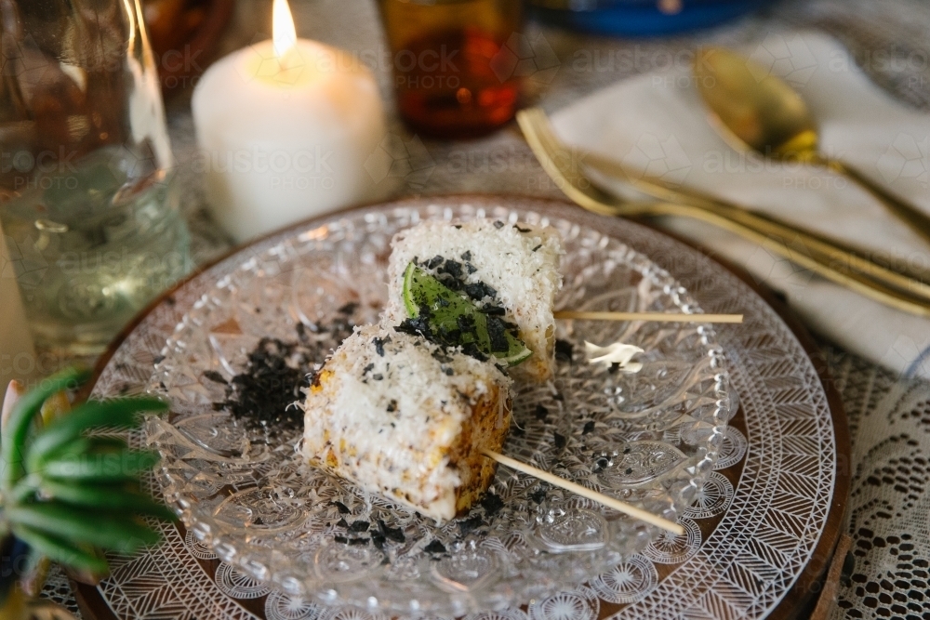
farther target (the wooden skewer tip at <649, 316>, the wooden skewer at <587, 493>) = The wooden skewer tip
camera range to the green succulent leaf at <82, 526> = 12.7 in
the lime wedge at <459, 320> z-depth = 16.6 in
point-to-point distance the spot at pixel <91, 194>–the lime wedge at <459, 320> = 6.1 in
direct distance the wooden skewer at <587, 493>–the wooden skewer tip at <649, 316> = 3.3 in
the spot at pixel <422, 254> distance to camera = 17.1 in
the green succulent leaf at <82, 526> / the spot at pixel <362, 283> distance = 7.6 in
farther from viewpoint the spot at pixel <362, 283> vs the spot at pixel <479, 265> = The spot at pixel <362, 283>
